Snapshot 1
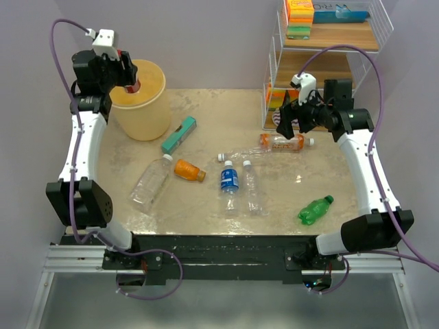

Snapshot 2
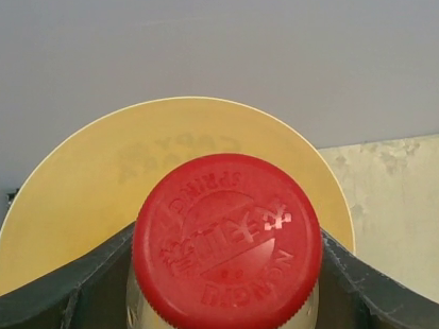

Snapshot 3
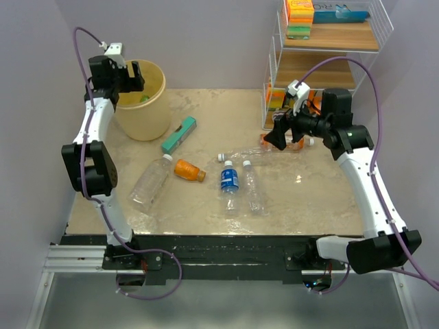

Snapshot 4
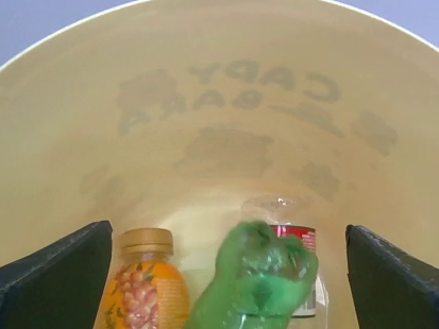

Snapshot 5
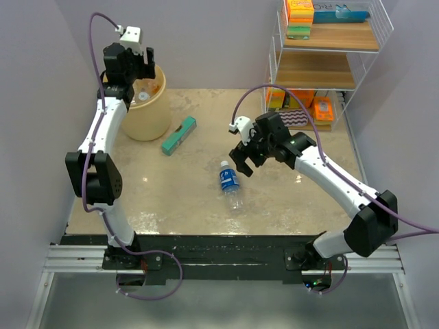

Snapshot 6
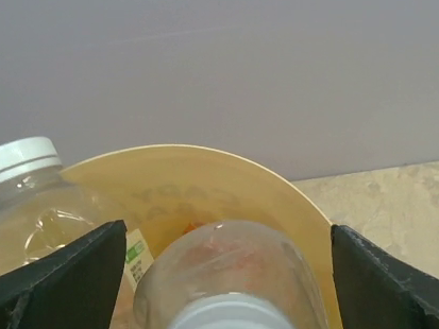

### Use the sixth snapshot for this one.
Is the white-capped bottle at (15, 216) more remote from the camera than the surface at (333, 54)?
no

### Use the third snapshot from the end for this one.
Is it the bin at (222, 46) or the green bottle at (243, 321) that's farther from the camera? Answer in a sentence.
My answer is the green bottle.

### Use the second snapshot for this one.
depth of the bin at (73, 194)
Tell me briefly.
Approximately 35 cm.

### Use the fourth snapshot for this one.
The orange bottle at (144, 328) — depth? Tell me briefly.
Somewhere near 28 cm.

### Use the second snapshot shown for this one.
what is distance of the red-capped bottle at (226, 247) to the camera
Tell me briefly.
Close to 10 cm.

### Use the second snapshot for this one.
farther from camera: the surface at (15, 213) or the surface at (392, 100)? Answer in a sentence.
The surface at (392, 100) is more distant.

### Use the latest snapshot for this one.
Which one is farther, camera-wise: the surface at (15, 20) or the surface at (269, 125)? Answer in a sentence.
The more distant is the surface at (269, 125).

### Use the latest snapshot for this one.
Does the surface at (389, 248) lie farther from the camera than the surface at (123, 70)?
yes

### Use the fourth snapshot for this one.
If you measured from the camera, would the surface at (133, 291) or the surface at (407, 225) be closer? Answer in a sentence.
The closer one is the surface at (407, 225).

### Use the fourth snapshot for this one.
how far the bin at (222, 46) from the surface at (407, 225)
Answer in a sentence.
The distance is about 14 cm.

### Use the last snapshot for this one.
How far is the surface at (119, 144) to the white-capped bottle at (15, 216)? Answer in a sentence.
It comes to 22 cm.

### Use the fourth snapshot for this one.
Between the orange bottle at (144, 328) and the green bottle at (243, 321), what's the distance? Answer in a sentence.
It comes to 7 cm.

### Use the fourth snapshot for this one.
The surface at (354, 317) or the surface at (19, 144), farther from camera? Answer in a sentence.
It would be the surface at (354, 317).

